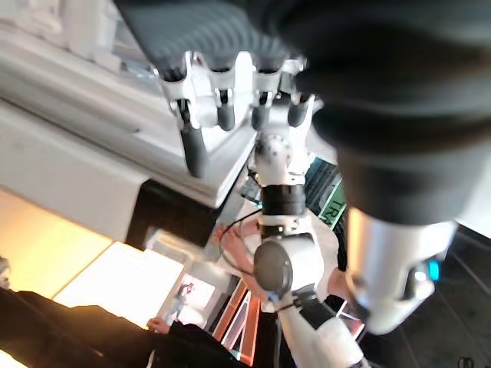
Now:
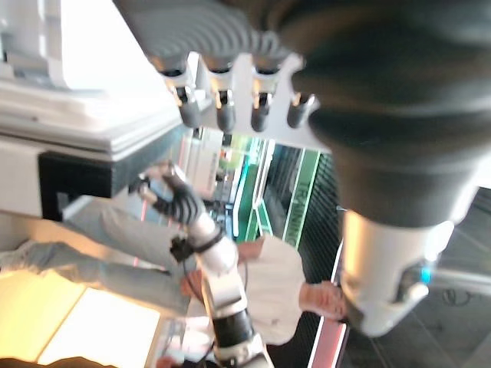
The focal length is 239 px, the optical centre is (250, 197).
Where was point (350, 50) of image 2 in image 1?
on the gripper
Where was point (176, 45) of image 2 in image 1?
on the gripper
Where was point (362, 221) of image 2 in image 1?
on the gripper
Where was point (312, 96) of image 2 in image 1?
on the gripper
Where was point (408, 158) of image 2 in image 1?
on the gripper
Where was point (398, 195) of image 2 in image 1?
on the gripper
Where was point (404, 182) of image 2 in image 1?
on the gripper
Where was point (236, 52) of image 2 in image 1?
on the gripper
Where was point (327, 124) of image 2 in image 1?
on the gripper
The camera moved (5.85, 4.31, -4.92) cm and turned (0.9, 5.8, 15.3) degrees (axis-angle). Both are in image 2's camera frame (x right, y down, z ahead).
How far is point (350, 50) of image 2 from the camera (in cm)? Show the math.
In image 1: it moves with the camera, so can't triangulate
Estimated depth ≈ 5.4 cm
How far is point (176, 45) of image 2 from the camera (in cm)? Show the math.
In image 1: it moves with the camera, so can't triangulate
Estimated depth ≈ 8.5 cm
